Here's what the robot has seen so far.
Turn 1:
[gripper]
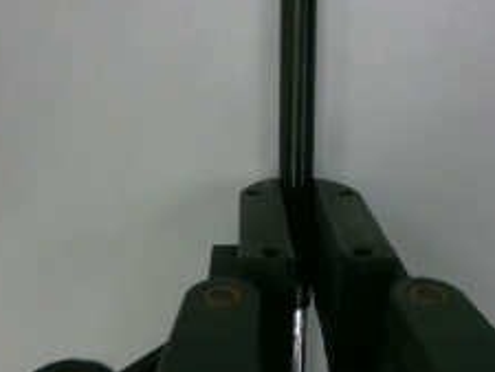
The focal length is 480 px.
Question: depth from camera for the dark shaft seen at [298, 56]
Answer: ~0.098 m

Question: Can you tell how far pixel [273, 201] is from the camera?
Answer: ~0.088 m

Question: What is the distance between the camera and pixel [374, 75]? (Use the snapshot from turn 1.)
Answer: ~0.103 m

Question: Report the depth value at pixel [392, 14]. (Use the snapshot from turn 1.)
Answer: ~0.101 m

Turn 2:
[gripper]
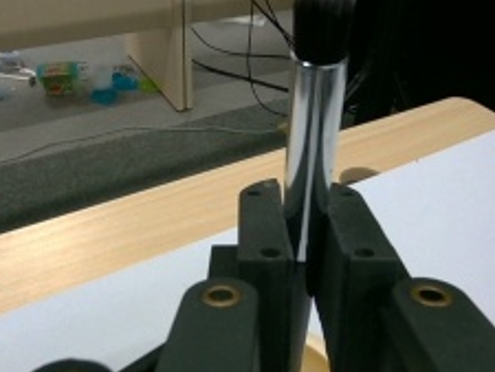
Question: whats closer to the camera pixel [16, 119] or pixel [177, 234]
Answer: Pixel [177, 234]

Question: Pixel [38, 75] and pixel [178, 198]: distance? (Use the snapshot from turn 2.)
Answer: ~1.738 m

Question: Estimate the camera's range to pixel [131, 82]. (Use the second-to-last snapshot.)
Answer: ~0.104 m

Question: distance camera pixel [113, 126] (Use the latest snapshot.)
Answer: ~1.786 m

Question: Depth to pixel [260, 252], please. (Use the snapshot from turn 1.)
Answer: ~0.072 m

